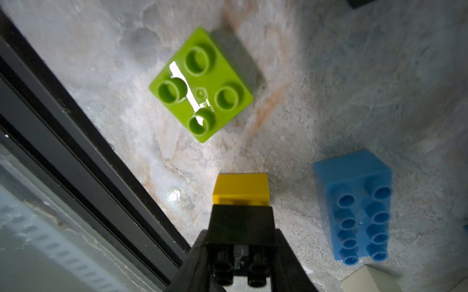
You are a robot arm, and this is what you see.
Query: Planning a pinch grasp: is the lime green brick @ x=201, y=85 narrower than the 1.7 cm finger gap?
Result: No.
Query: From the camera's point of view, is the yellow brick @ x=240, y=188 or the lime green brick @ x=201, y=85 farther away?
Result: The yellow brick sits farther back.
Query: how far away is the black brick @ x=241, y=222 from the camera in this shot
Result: It's 78 mm away.
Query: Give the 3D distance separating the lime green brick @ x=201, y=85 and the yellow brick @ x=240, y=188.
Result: Just about 56 mm.
